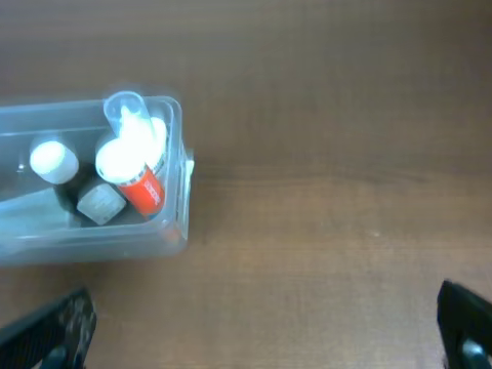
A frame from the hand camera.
At what distance from the camera does the white cap located at (53, 159) appear? -> 26.2 cm.
The white cap located at (53, 159) width? -> 3.7 cm.
